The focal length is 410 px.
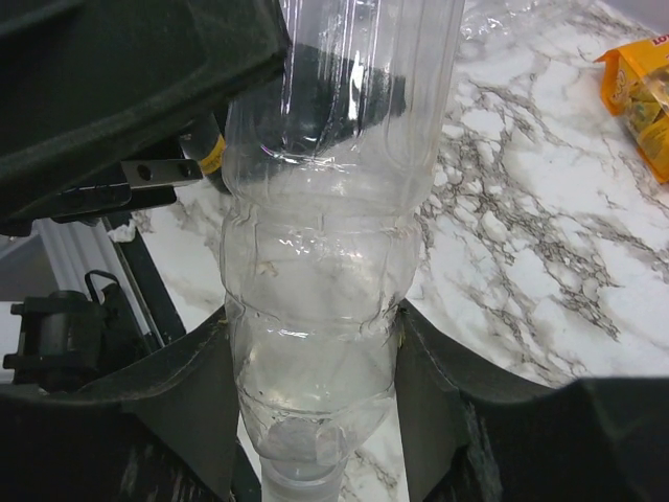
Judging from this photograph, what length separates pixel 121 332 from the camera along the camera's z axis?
1.567 ft

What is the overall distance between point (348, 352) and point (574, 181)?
459 mm

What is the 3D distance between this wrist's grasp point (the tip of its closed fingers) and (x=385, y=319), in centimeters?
3.8

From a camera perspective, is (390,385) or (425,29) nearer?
(425,29)

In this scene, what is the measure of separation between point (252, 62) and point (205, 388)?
7.2 centimetres

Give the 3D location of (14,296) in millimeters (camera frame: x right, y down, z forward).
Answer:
(-448, 60, 562)

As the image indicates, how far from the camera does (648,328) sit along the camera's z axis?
0.400 metres

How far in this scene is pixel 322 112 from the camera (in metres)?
0.096

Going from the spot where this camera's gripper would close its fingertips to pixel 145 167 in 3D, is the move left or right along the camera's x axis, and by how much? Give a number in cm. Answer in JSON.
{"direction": "left", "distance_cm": 5.9}

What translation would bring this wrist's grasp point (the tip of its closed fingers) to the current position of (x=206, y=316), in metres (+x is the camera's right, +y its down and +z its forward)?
(-0.152, 0.057, 0.346)

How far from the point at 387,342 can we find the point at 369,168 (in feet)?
0.170

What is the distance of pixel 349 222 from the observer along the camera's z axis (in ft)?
0.340

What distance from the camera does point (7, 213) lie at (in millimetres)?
76

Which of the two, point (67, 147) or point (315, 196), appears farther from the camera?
point (315, 196)

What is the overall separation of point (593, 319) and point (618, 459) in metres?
0.448

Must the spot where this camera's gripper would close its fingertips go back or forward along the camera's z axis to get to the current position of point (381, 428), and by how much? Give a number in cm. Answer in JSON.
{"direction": "forward", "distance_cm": 26.4}

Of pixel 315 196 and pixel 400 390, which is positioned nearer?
pixel 315 196

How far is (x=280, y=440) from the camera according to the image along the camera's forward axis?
0.122 metres

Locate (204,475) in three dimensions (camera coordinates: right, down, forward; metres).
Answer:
(-0.030, 0.051, 0.093)

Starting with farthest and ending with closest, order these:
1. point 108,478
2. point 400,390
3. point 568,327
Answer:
point 568,327 → point 400,390 → point 108,478

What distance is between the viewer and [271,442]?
123 mm

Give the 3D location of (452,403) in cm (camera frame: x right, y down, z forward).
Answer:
(2.0, 2.6, 7.2)

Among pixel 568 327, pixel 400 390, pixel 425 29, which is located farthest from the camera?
pixel 568 327

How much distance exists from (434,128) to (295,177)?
0.132 ft

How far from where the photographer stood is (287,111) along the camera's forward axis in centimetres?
9.8

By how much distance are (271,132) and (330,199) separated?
0.86 inches

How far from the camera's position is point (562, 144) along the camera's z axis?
48.9 centimetres
